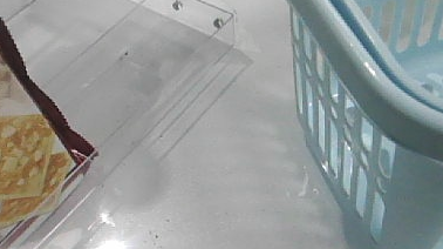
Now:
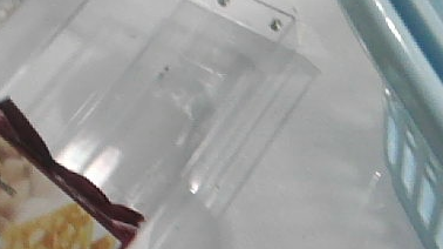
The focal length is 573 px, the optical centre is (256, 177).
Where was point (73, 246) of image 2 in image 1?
[36, 151]
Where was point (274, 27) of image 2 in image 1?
[217, 24]
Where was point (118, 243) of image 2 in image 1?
[74, 164]
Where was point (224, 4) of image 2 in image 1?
[177, 8]
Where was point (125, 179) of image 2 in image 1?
[84, 130]
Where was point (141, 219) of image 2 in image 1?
[94, 152]
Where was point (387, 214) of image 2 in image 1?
[297, 158]
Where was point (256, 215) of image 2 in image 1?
[191, 158]
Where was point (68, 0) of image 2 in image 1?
[48, 5]
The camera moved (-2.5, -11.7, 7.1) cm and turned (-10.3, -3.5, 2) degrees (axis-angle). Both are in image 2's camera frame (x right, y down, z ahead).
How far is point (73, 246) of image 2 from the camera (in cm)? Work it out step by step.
Match in image 1: (36, 151)
Lens distortion: small
Without the rotation = (36, 151) rotated by (10.3, 3.5, -2) degrees = (68, 55)
Disparity in y = 55 − 246 = -191 px
Pixels from centre = 55 − 177 = -122 px
Depth = (focal length × move down − pixels from centre × move ahead) / disparity = (573 × (-11.7) − (-122) × 7.1) / (-191) = (-6704.1 − (-866.2)) / (-191) = -5837.9 / (-191) = 30.6 cm
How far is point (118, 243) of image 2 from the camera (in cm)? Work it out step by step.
Match in image 1: (74, 164)
Lens distortion: small
Without the rotation = (74, 164) rotated by (10.3, 3.5, -2) degrees = (107, 66)
Disparity in y = 66 − 243 = -177 px
Pixels from centre = 66 − 177 = -111 px
Depth = (focal length × move down − pixels from centre × move ahead) / disparity = (573 × (-11.7) − (-111) × 7.1) / (-177) = (-6704.1 − (-788.1)) / (-177) = -5916 / (-177) = 33.4 cm
